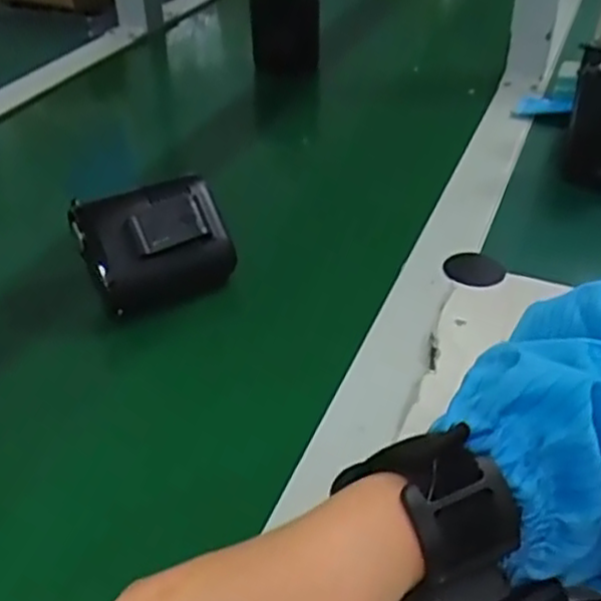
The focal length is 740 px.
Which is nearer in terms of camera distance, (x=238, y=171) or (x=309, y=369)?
(x=309, y=369)

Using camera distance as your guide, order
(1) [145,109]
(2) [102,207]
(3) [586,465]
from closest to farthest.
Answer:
1. (3) [586,465]
2. (2) [102,207]
3. (1) [145,109]

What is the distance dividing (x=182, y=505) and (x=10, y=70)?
638 mm

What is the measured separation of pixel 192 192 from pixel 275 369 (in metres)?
0.121

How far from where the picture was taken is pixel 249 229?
132.4 cm

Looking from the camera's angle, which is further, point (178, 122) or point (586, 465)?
point (178, 122)

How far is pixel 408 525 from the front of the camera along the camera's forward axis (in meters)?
0.216

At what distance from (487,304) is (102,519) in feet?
0.971

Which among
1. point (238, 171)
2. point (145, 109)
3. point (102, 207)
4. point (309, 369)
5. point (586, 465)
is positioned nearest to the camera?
point (586, 465)

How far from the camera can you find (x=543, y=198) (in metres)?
0.572

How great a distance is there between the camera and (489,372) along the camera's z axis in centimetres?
26.8

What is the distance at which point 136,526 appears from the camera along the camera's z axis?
504 mm

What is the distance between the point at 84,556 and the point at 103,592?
2.9cm

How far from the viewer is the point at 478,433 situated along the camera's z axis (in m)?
0.237

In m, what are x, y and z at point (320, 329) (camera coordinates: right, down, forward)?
(0.040, 0.058, 1.469)

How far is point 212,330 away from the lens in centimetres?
45.7

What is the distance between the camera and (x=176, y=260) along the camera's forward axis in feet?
1.426

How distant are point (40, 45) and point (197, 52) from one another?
14.12 inches

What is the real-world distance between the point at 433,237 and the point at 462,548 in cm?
43.9

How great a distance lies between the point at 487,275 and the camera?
1.497 ft

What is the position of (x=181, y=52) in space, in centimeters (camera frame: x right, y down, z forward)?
(-19.7, -40.8, 123.1)

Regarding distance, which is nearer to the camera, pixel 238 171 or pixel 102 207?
pixel 102 207

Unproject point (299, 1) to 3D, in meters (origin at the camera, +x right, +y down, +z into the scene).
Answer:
(-0.001, -0.307, 0.769)
